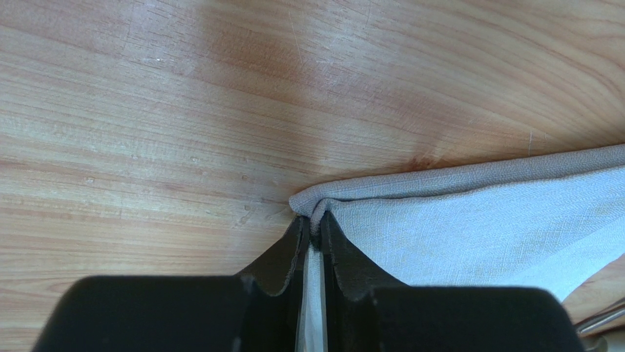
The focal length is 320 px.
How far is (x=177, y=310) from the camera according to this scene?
0.102 ft

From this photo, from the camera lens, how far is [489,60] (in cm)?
10.9

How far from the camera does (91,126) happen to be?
0.10 m

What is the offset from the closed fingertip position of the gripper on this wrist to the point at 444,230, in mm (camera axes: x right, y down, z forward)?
(70, 9, 24)

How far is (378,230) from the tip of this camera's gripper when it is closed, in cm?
3.6

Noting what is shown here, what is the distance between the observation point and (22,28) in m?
0.08

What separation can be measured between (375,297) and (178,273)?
6.30 inches

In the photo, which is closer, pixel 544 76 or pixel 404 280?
pixel 544 76

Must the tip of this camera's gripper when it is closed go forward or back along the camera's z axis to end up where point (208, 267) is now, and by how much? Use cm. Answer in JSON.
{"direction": "forward", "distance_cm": 1.9}

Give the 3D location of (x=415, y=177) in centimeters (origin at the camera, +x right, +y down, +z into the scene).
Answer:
(4.4, -0.1, 14.3)

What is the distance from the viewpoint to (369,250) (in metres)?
0.17

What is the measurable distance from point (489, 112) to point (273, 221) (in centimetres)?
10.4

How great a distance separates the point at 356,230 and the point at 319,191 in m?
0.04

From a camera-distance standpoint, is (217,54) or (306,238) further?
(306,238)

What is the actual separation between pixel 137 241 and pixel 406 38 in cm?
13.8

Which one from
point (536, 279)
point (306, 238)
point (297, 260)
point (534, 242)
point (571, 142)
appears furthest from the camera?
point (536, 279)

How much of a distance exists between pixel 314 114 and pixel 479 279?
7.36 inches

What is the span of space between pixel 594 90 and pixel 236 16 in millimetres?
141

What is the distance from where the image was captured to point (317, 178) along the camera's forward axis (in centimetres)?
13.5

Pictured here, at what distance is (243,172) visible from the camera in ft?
0.41

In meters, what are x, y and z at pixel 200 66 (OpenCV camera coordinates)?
(-0.034, -0.033, 0.093)

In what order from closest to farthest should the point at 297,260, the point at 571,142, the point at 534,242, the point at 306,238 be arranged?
the point at 297,260 → the point at 306,238 → the point at 571,142 → the point at 534,242

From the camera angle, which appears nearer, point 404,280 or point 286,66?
point 286,66

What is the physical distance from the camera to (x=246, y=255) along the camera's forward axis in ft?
0.55

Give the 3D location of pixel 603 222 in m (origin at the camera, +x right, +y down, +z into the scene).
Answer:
(0.175, 0.026, 0.192)

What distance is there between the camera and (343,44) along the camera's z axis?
9.6 cm

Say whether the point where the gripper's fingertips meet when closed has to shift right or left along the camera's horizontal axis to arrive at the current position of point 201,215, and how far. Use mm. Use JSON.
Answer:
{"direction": "left", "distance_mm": 50}
